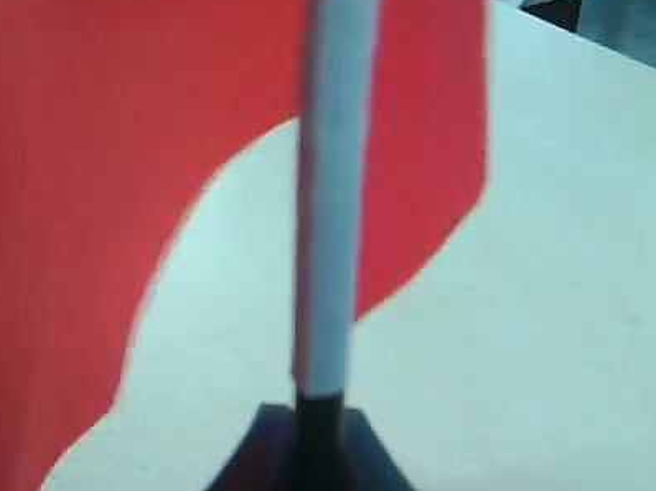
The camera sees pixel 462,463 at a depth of 10.1 inches.
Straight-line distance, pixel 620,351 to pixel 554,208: 4.6 inches.
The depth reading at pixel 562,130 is 19.6 inches.
